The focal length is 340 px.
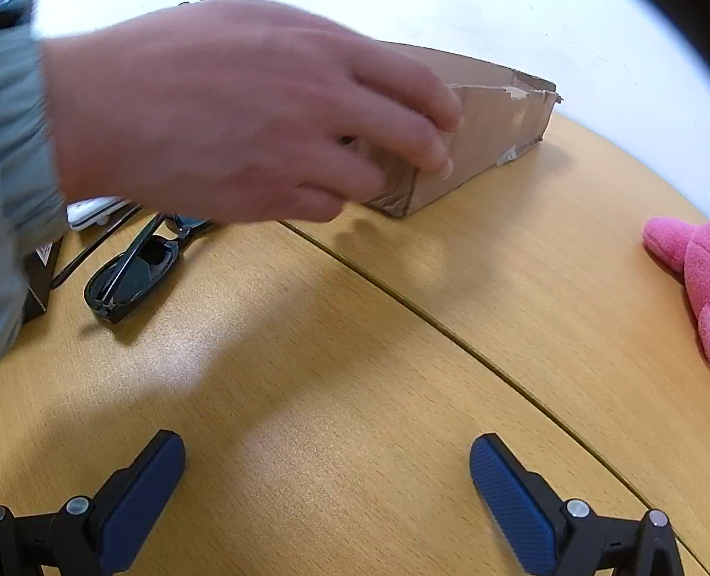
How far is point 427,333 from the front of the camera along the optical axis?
0.477 feet

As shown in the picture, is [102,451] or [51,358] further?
[51,358]

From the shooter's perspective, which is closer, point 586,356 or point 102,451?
point 102,451

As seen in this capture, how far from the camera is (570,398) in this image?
12.6 cm

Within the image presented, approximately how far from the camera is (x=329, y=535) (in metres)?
0.086

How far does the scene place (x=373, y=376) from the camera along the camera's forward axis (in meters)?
0.129

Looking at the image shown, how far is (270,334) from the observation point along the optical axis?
0.139 metres

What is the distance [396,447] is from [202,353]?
87mm

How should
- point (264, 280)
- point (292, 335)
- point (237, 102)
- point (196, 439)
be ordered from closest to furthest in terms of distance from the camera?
point (237, 102)
point (196, 439)
point (292, 335)
point (264, 280)

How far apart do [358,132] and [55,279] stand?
18.4 centimetres

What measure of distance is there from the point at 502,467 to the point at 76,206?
272 millimetres

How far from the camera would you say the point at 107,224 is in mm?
192

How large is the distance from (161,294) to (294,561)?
0.136 m

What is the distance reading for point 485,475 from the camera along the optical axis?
9.2 centimetres

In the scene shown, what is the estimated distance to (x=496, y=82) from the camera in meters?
0.331

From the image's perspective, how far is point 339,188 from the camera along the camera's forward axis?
12.4 cm

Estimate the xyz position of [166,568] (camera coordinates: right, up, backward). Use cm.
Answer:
(-6.1, -9.0, -6.8)

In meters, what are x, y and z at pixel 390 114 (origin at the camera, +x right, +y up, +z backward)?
(0.014, 0.063, -0.111)

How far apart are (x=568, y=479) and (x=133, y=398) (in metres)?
0.182

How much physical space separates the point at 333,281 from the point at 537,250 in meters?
0.138

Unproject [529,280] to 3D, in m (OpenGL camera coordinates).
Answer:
(0.101, 0.007, -0.177)

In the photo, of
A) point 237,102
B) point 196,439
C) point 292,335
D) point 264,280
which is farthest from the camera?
point 264,280
